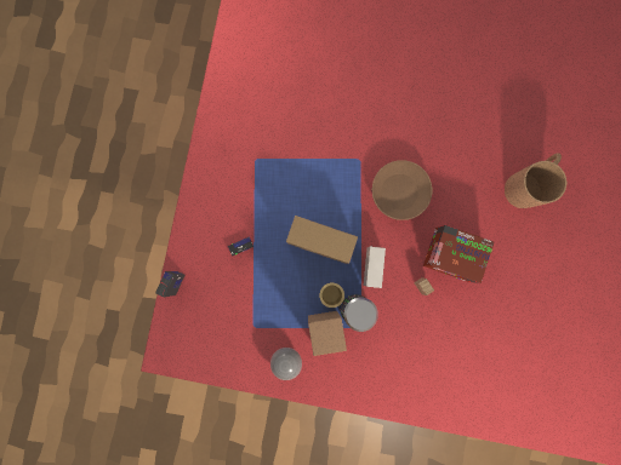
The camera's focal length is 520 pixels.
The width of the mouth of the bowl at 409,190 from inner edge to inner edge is 12.5 cm.
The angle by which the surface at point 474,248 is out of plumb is 90 degrees.
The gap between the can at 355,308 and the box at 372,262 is 2.2 cm.
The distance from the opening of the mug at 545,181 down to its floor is 10.8 cm.
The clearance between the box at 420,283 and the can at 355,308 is 10.6 cm.
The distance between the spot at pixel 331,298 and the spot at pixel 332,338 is 16.2 cm.
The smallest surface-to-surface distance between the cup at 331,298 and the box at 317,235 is 4.7 cm.
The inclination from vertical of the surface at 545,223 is 90 degrees.
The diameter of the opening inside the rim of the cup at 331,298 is 4.1 cm.
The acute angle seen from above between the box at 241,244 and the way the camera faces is 64 degrees.
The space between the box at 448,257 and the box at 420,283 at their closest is 2.5 cm.
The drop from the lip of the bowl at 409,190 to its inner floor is 3.0 cm.
